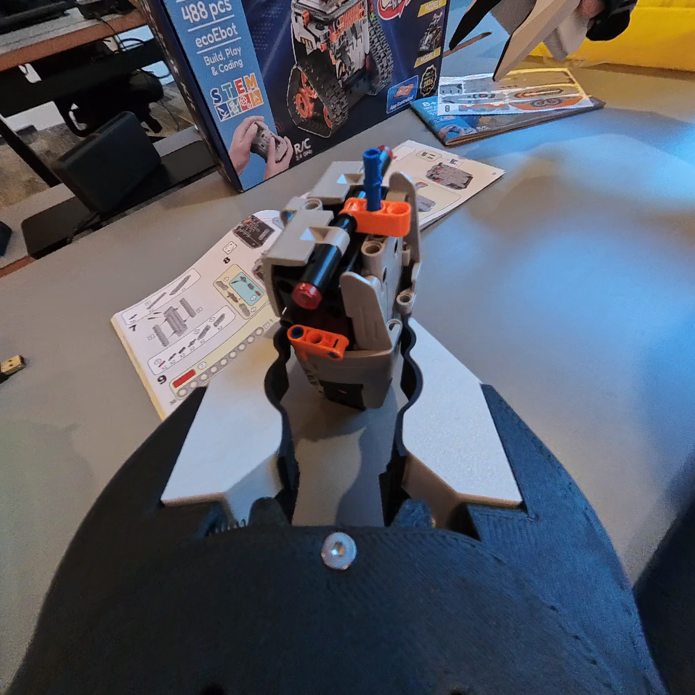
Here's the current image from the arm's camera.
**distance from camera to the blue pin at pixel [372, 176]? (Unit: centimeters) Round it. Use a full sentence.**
The blue pin at pixel [372, 176] has a depth from the camera of 8 centimeters.

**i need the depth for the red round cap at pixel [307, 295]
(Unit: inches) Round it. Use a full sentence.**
The red round cap at pixel [307, 295] is at a depth of 3 inches.

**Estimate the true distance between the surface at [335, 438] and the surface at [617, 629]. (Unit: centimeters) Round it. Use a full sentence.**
From the surface at [335, 438] to the surface at [617, 629] it is 13 centimeters.

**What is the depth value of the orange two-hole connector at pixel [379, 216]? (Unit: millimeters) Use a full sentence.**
The camera sees the orange two-hole connector at pixel [379, 216] at a depth of 91 millimeters.

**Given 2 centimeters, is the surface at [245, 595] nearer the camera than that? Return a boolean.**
false

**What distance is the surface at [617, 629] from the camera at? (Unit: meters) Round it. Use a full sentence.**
Along the camera's viewing axis, the surface at [617, 629] is 0.04 meters out.

